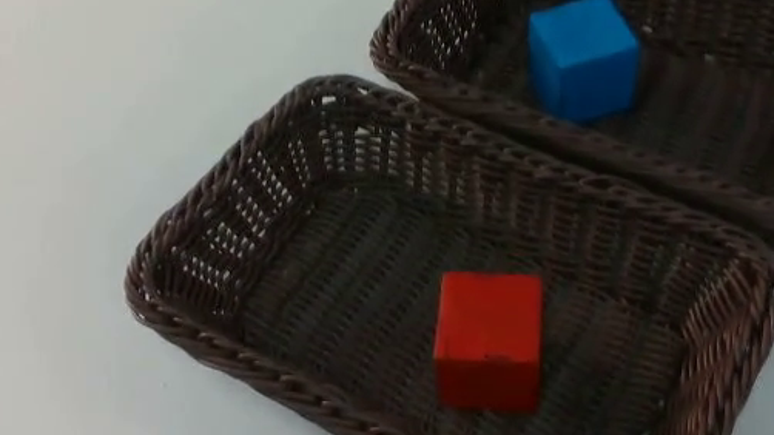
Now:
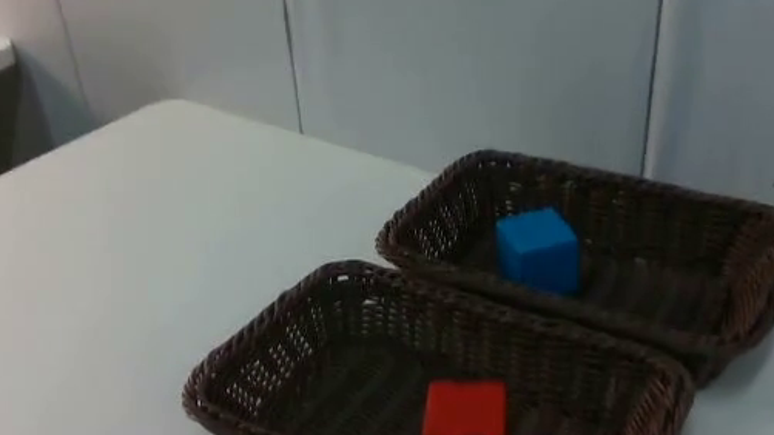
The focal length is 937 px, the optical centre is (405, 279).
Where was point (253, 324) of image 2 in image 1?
[214, 174]
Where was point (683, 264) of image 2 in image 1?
[768, 67]
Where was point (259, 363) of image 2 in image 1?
[225, 225]
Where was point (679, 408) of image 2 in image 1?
[768, 318]
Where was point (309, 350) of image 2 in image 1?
[287, 198]
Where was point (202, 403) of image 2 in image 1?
[151, 298]
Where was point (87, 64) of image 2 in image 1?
out of view
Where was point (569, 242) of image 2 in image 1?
[627, 51]
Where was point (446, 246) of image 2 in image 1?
[461, 38]
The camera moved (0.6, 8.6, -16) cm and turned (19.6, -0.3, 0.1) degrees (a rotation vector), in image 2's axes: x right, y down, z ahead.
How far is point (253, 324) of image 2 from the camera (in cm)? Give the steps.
Same point in image 1: (214, 174)
Lens distortion: small
Without the rotation = (214, 174) rotated by (-19.6, 0.3, -0.1) degrees = (215, 499)
Shift in y = 499 − 324 = 175 px
Pixels from centre = 499 − 279 = 220 px
Depth = (focal length × move down − pixels from centre × move ahead) ÷ shift = (937 × 8.6 − 220 × (-16)) ÷ 175 = (8058.2 − (-3520)) ÷ 175 = 11578.2 ÷ 175 = 66.2 cm
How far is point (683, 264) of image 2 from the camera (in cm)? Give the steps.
Same point in image 1: (768, 67)
Lens distortion: small
Without the rotation = (768, 67) rotated by (-19.6, 0.3, -0.1) degrees = (767, 391)
Shift in y = 391 − 264 = 127 px
Pixels from centre = 391 − 279 = 112 px
Depth = (focal length × move down − pixels from centre × move ahead) ÷ shift = (937 × 8.6 − 112 × (-16)) ÷ 127 = (8058.2 − (-1792)) ÷ 127 = 9850.2 ÷ 127 = 77.6 cm
